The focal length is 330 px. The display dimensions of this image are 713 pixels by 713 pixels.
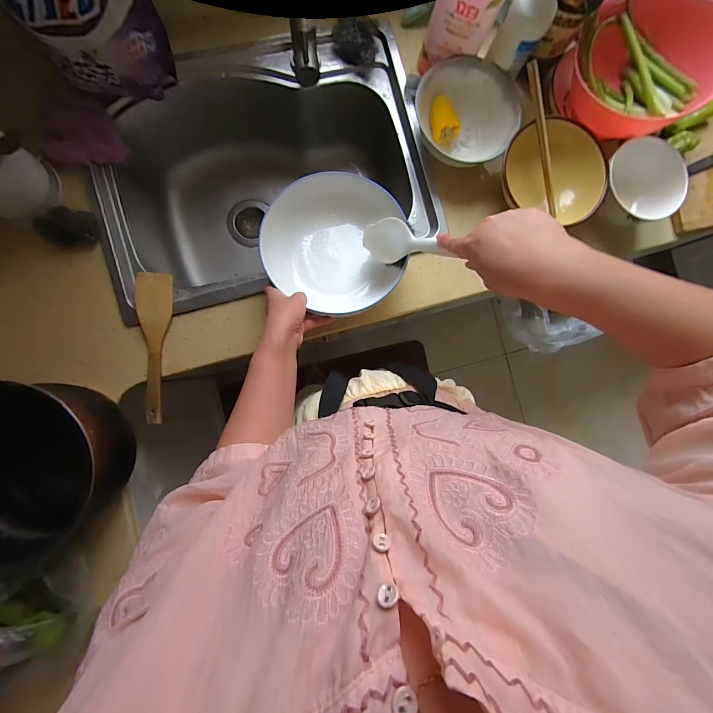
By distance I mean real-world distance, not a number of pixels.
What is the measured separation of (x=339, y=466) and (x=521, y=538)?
0.124m

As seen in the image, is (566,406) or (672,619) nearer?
(672,619)

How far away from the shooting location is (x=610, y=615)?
0.142 metres

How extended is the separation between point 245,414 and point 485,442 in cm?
25.7

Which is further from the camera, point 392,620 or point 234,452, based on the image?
point 234,452

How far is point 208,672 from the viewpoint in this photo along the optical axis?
160mm

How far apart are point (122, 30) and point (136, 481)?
741mm

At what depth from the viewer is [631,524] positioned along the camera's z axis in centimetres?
16.8

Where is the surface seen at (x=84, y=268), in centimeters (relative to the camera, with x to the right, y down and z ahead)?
(-44.3, -14.4, 53.0)

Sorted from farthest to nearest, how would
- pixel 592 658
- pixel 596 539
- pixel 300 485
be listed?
1. pixel 300 485
2. pixel 596 539
3. pixel 592 658

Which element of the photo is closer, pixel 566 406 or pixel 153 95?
pixel 153 95

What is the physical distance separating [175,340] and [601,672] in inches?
23.34

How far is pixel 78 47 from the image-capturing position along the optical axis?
1.484 feet

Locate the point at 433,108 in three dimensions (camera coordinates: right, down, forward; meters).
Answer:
(0.130, -0.418, 0.548)

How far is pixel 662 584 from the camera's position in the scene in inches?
5.71

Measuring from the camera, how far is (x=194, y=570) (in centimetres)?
20.3

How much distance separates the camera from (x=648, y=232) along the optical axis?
1.921 feet

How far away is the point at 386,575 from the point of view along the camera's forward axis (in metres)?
0.163

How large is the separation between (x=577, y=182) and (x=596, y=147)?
1.98 inches

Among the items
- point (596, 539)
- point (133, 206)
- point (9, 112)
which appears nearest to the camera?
point (596, 539)

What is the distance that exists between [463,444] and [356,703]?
0.155 m

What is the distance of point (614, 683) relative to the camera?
12.3 centimetres

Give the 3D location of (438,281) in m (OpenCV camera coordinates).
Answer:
(0.149, -0.136, 0.588)
